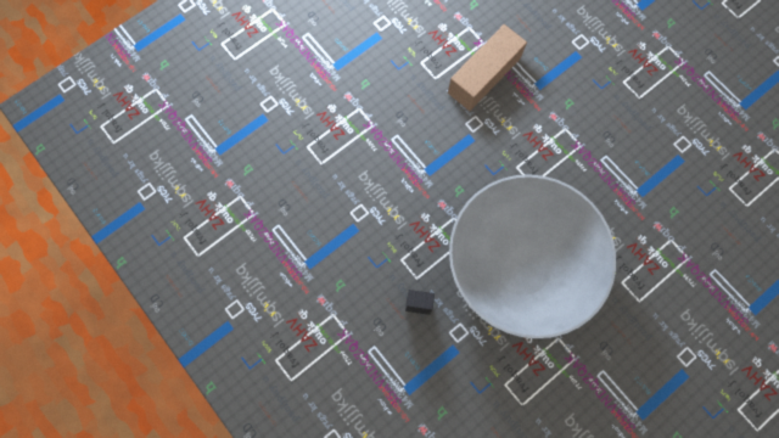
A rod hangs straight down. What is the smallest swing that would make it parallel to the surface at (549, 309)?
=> 49 deg
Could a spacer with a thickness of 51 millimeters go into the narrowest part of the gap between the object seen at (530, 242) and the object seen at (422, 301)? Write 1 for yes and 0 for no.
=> 0
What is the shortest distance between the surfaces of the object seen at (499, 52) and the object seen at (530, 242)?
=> 123 millimeters
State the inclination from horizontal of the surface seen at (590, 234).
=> 63 deg
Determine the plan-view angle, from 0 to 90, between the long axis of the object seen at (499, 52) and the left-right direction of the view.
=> 47 deg
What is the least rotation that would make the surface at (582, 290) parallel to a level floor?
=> 52 deg
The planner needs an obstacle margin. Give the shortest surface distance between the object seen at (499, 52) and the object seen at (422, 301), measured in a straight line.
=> 259 millimeters
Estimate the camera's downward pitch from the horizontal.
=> 75 deg
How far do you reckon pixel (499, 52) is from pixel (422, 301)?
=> 342 millimeters
